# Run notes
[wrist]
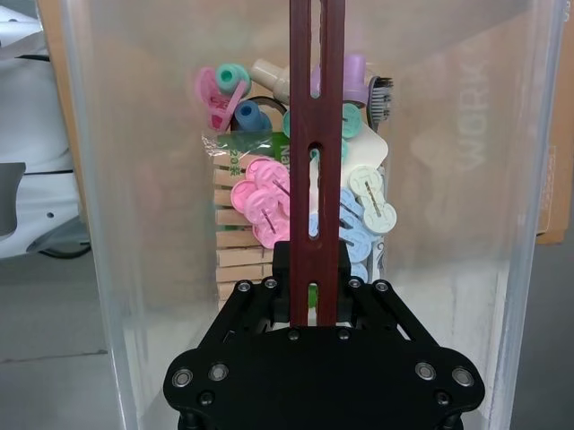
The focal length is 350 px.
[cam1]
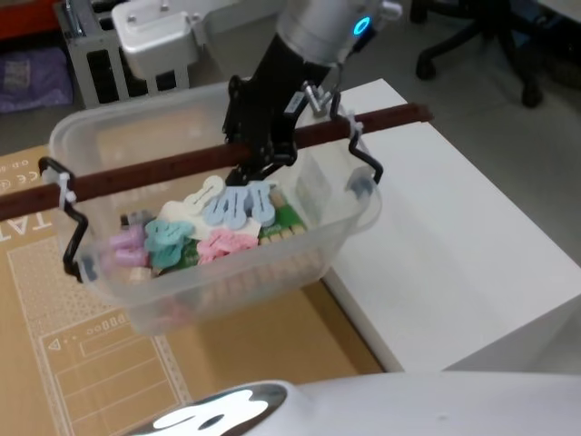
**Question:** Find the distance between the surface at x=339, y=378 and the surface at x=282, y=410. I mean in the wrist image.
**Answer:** 2.0 cm.

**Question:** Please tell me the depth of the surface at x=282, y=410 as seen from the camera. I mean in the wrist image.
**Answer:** 9.8 cm.

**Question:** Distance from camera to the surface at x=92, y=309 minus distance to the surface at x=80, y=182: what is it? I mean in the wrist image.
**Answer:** 52.1 cm.

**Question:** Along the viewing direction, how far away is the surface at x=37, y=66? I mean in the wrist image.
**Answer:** 49.8 cm.

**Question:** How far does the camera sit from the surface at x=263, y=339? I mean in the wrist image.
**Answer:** 12.1 cm.

